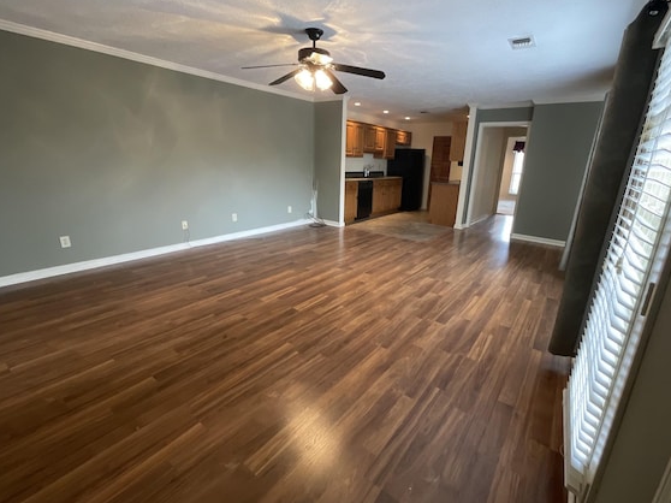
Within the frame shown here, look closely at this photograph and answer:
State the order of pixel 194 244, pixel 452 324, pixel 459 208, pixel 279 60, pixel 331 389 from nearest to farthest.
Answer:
pixel 331 389, pixel 452 324, pixel 279 60, pixel 194 244, pixel 459 208

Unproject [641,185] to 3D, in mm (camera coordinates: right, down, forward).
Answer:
(1262, -270, 1170)

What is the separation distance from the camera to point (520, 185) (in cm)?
523

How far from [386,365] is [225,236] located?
12.4ft

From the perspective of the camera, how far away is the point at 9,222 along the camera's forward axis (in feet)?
10.6

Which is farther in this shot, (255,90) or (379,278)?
(255,90)

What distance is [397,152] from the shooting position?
27.4 ft

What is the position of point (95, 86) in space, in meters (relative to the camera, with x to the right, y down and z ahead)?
(-2.61, -1.82, 3.46)

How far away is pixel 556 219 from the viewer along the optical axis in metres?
4.99

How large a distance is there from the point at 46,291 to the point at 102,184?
4.20 feet

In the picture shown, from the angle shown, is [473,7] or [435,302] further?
[435,302]

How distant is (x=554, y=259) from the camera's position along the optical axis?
437 centimetres

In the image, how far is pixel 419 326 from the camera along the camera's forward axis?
8.46ft

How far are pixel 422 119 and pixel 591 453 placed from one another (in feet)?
26.2

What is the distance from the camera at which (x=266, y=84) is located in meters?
4.79

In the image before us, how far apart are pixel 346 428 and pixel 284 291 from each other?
1780mm

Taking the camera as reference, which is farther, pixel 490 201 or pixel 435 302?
pixel 490 201

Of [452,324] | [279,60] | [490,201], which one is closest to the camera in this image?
[452,324]

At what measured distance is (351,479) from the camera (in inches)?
54.6

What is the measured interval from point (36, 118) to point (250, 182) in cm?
254

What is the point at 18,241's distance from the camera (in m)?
3.30

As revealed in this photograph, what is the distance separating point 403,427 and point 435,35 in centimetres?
295

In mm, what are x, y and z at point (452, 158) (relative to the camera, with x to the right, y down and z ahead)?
(2428, -1919, 6071)
